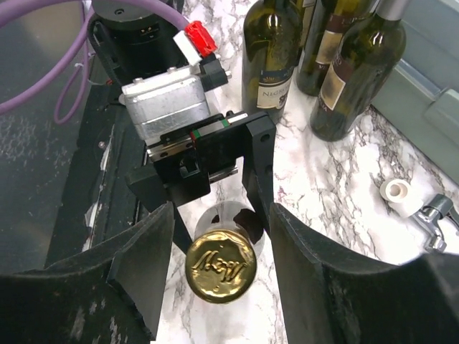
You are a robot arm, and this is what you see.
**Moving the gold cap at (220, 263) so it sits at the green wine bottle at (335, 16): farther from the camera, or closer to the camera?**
farther

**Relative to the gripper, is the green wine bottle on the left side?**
No.

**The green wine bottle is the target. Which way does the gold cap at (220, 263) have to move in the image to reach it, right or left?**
right

